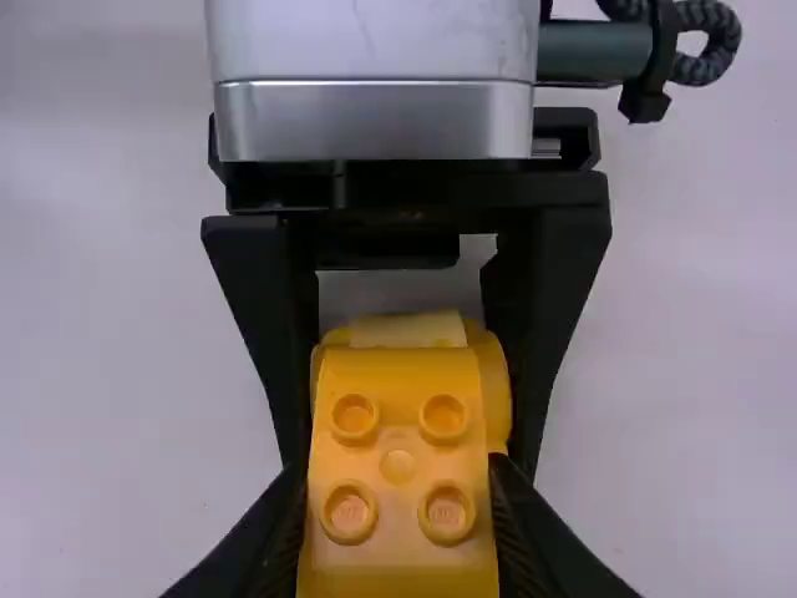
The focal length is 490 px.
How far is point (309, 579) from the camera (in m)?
0.081
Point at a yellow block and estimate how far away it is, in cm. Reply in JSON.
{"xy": [411, 389], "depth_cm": 9.6}
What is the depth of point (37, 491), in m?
0.150
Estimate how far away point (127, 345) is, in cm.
17.9
